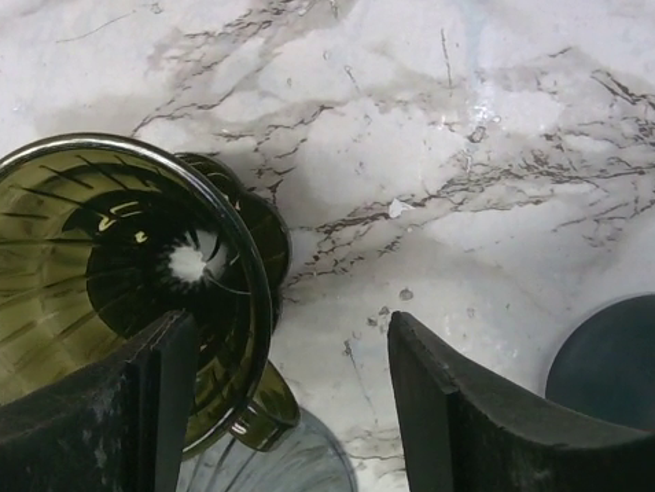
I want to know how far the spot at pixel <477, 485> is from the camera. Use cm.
Approx. 7.0 centimetres
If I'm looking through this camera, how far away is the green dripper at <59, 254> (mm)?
Approx. 192 millimetres
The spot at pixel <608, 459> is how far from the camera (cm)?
Approx. 4.2 centimetres
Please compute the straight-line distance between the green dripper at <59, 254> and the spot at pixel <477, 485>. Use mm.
Approx. 171 millimetres
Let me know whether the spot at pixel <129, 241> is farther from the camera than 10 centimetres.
Yes
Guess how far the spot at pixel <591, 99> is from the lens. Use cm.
Approx. 21.8 centimetres
